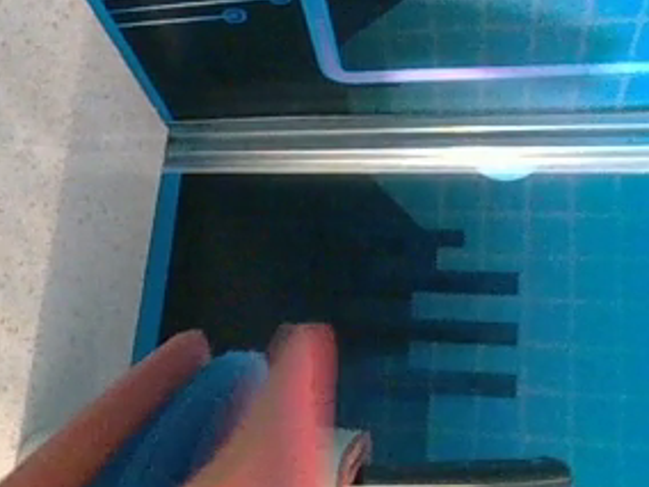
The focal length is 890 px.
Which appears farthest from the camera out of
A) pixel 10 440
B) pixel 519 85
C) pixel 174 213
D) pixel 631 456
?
pixel 174 213

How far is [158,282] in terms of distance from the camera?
2.585 ft

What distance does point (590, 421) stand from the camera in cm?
71.9

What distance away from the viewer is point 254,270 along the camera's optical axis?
0.806 m

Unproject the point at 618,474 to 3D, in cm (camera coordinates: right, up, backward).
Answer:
(21.6, -17.3, -70.2)

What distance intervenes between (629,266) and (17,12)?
0.514 metres

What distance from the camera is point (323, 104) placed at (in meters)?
0.797

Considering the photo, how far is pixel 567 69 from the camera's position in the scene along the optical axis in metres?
0.730

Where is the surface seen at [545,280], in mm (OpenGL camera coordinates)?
(177, -30, -766)

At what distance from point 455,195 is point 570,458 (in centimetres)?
23.8

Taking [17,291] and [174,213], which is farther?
[174,213]

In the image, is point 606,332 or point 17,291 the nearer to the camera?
point 17,291

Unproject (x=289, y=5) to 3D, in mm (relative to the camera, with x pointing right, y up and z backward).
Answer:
(-28, 177, -671)

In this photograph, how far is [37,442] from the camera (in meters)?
0.551

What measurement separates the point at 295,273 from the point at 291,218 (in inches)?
2.10

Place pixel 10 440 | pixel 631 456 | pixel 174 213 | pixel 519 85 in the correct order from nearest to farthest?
1. pixel 10 440
2. pixel 631 456
3. pixel 519 85
4. pixel 174 213

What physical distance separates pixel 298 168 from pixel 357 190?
59 mm

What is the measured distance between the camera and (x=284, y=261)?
0.805 m

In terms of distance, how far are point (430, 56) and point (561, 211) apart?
0.177 m

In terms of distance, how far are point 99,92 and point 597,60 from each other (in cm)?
37.7

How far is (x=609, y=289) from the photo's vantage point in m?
0.756

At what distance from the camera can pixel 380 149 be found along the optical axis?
0.812 metres
